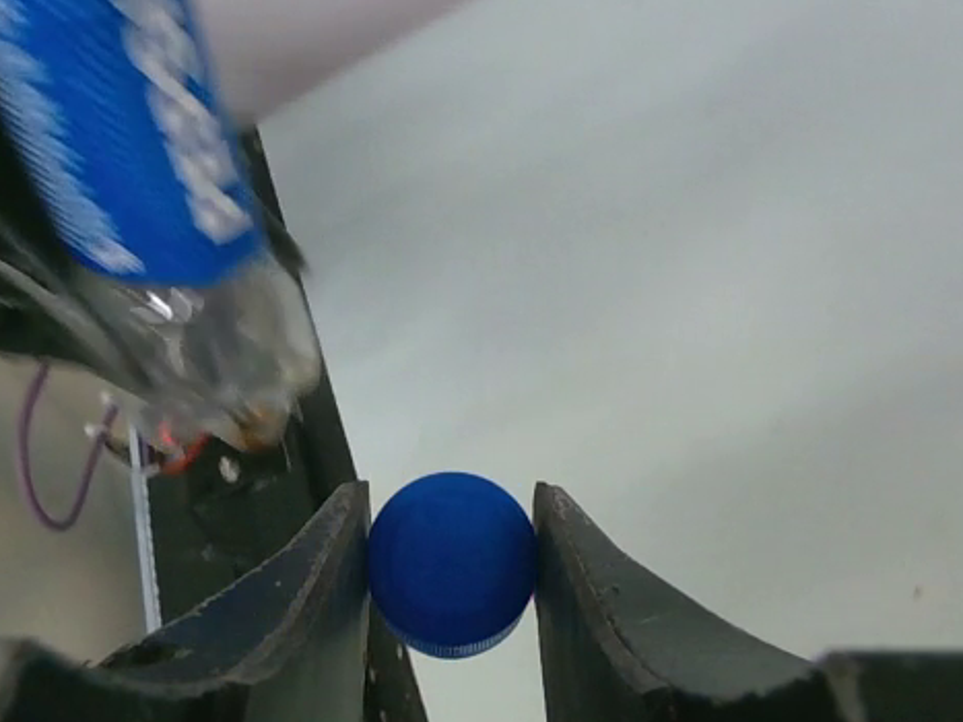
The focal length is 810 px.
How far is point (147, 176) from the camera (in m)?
0.18
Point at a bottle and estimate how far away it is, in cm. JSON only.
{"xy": [69, 3], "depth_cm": 15.4}
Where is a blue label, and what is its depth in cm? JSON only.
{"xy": [87, 48], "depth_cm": 16.0}
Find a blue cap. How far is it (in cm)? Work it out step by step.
Location: (454, 570)
Opposite edges: (451, 473), (451, 657)
Size in pixels = 657 - 473 = 184 px
Real size ≈ 3.1 cm
Distance = focal length * real size / size in pixels = 810 * 3.1 / 184 = 13.6 cm
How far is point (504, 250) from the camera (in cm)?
56.1
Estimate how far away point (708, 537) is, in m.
0.42
